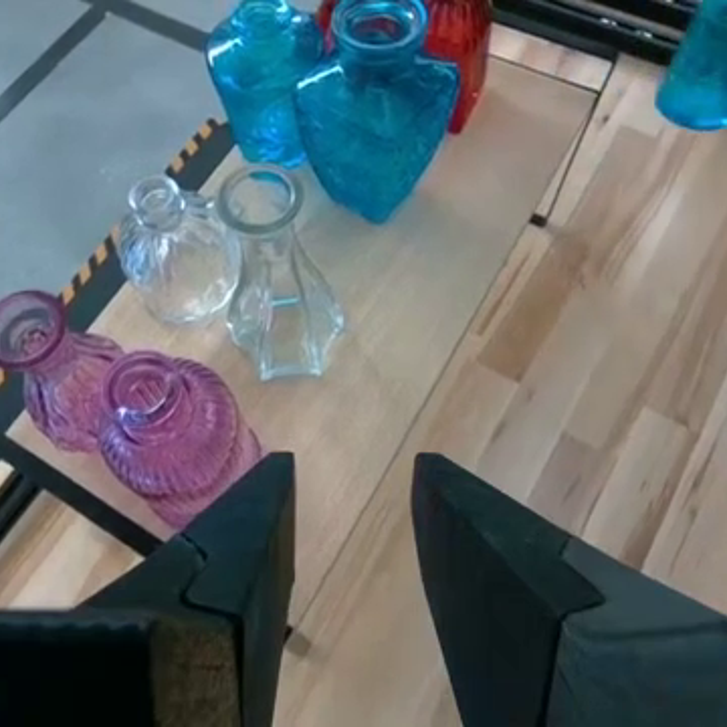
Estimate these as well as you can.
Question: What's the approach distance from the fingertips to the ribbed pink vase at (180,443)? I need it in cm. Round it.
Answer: ~13 cm

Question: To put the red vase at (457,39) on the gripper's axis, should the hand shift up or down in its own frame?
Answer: Up

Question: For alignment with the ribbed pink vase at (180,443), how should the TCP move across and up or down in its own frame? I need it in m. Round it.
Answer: Left by 0.06 m, then down by 0.06 m

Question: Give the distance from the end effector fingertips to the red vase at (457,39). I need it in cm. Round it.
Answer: ~35 cm

